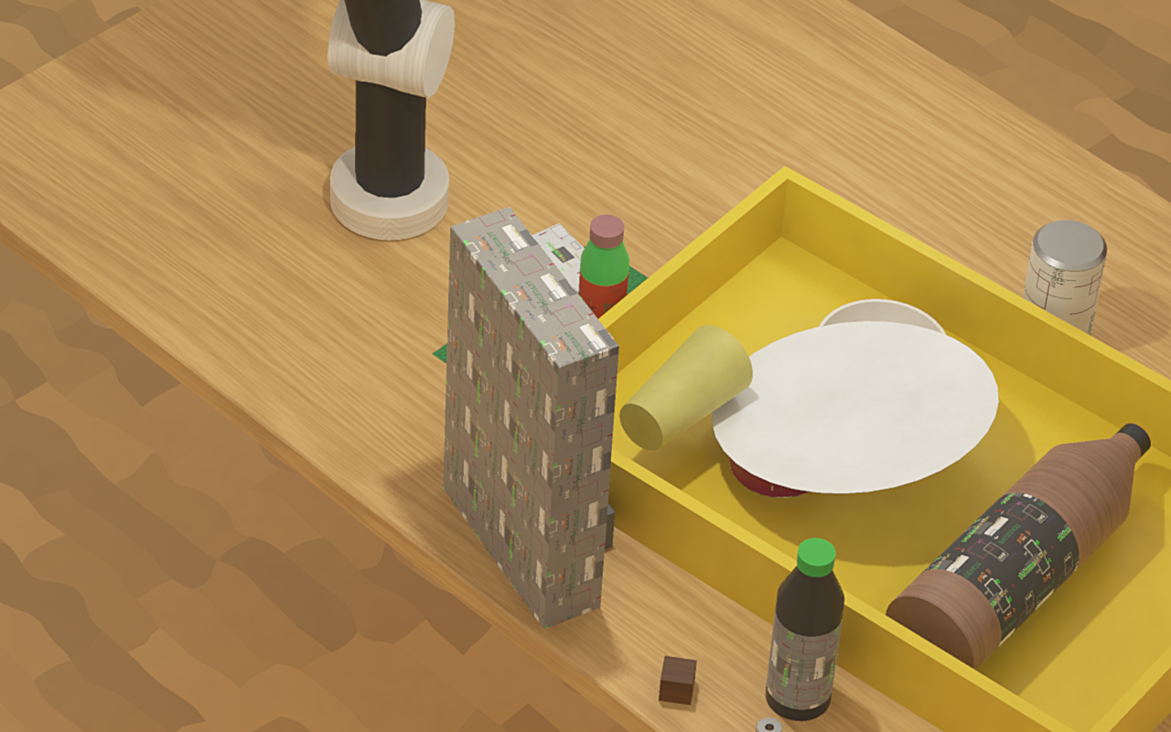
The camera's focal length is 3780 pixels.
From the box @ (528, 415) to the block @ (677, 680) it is 25 centimetres.
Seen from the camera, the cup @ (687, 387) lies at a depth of 321 centimetres.
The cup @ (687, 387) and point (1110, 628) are 41 centimetres apart.
